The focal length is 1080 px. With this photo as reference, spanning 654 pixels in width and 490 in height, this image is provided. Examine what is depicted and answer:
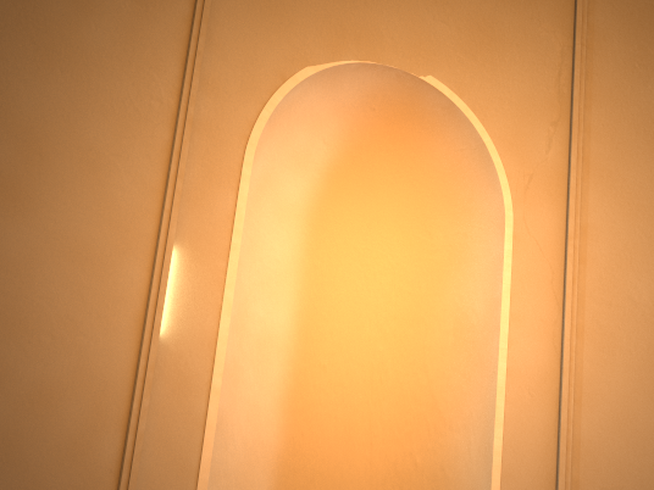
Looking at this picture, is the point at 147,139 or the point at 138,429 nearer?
the point at 138,429

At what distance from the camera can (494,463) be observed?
339 centimetres

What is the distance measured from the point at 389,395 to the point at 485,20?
1.38 metres

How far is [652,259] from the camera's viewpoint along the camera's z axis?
368cm

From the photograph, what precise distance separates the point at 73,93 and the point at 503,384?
5.25 ft

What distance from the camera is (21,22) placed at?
306cm

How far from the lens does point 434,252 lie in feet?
12.8

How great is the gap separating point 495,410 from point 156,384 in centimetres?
110

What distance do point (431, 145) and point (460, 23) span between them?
0.44m

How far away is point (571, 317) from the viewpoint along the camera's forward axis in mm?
3574

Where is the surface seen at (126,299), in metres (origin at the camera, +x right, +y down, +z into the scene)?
(-0.56, 0.15, 3.08)

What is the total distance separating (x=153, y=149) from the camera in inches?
127

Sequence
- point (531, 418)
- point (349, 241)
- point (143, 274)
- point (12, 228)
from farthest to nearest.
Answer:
point (349, 241)
point (531, 418)
point (143, 274)
point (12, 228)

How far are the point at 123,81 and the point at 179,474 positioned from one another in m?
1.15

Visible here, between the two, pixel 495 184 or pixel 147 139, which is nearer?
pixel 147 139

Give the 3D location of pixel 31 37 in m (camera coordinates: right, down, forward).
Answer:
(-0.82, -0.58, 3.07)

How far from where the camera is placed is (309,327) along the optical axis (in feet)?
12.5

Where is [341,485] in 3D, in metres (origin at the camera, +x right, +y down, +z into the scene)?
(0.05, 0.83, 3.69)

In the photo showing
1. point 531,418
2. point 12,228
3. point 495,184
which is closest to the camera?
point 12,228

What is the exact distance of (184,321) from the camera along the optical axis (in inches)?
124

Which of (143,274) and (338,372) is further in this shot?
(338,372)

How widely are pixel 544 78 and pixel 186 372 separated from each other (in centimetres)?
169

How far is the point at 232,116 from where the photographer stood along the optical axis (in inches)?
134
